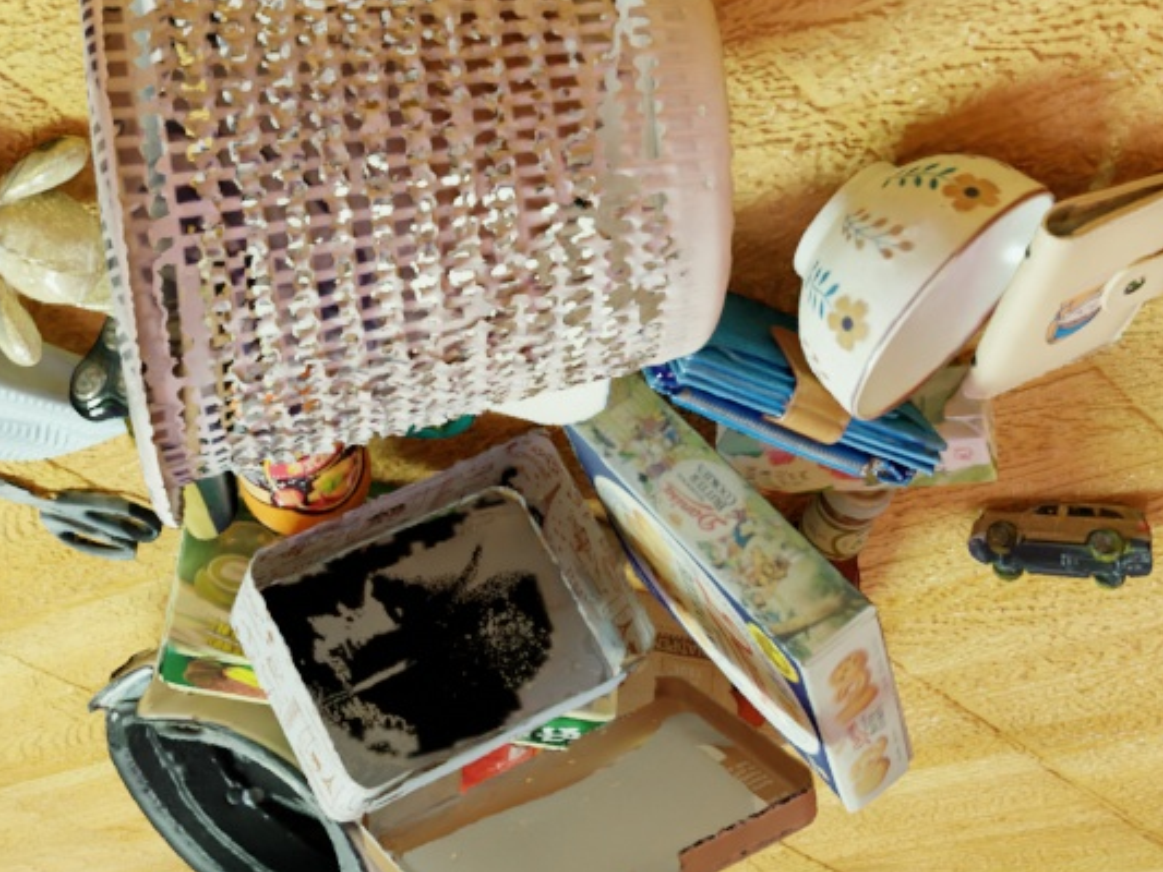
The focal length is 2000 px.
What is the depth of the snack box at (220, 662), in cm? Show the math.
Endpoints: (172, 588), (610, 718)
Real size ≈ 24.4 cm
Size in the image = √((610 − 172)² + (718 − 588)²) = 457 px
Distance = focal length × real size ÷ size in the image = 2000 × 24.4 ÷ 457 = 106.8 cm
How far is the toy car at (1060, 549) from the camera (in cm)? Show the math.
Endpoints: (969, 535), (1152, 549)
Real size ≈ 9.3 cm
Size in the image = √((1152 − 969)² + (549 − 535)²) = 184 px
Distance = focal length × real size ÷ size in the image = 2000 × 9.3 ÷ 184 = 101.1 cm
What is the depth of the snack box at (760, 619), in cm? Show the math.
Endpoints: (588, 419), (909, 765)
Real size ≈ 22.5 cm
Size in the image = √((909 − 588)² + (765 − 419)²) = 472 px
Distance = focal length × real size ÷ size in the image = 2000 × 22.5 ÷ 472 = 95.3 cm
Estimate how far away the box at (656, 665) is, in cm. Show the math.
Endpoints: (539, 726), (766, 726)
Real size ≈ 13.2 cm
Size in the image = 766 − 539 = 227 px
Distance = focal length × real size ÷ size in the image = 2000 × 13.2 ÷ 227 = 116.3 cm
